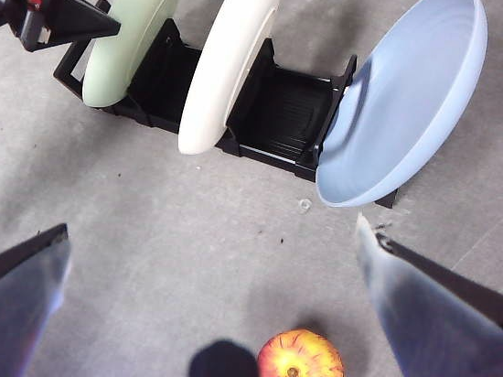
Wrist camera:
To line up with the apple seen at (301, 358), the gripper must shift right.
The scene depth at the apple seen at (301, 358) is 6 cm.
